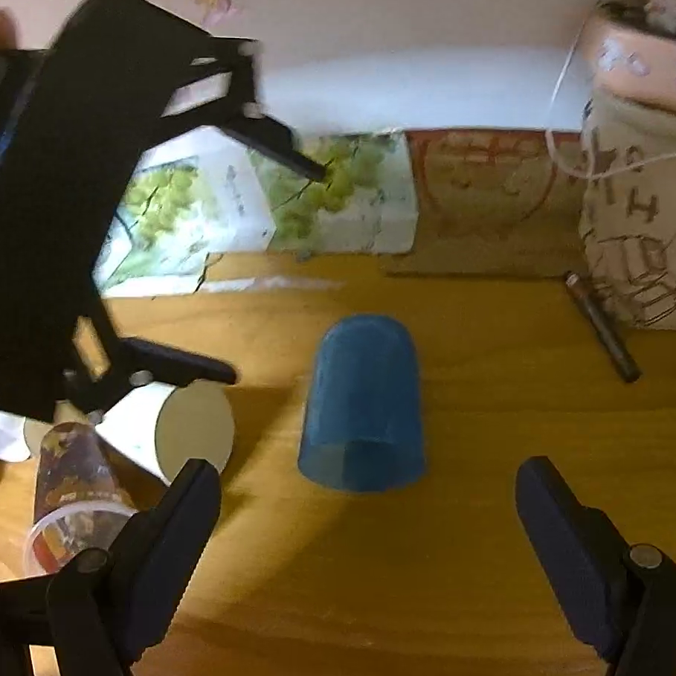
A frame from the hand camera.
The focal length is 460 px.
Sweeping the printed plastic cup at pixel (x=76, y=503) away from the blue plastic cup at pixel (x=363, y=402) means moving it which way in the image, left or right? left
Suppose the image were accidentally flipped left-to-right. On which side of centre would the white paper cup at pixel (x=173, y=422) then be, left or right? right
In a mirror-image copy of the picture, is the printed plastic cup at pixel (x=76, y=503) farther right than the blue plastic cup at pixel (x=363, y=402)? yes
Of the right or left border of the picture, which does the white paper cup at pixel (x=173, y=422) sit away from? right
